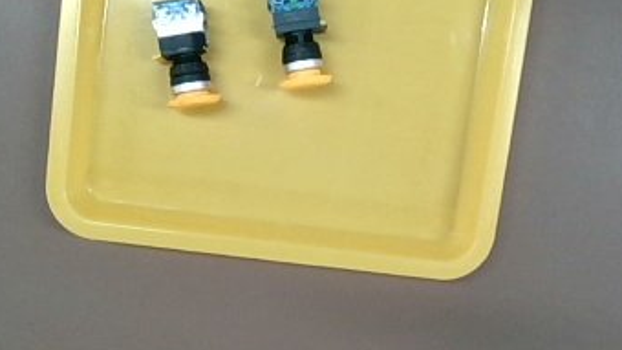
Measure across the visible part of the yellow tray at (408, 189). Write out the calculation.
True size ≈ 33.8 cm
Opposite edges: (57, 45), (515, 107)
Size in pixels = √((515 − 57)² + (107 − 45)²) = 462 px
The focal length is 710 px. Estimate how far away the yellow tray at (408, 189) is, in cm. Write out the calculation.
Depth = focal length × true size ÷ size in pixels = 710 × 33.8 ÷ 462 = 51.9 cm
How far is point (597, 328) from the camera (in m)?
0.570
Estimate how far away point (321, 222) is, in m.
0.552
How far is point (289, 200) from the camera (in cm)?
54.8
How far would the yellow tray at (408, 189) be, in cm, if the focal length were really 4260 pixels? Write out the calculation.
Depth = focal length × true size ÷ size in pixels = 4260 × 33.8 ÷ 462 = 311.7 cm
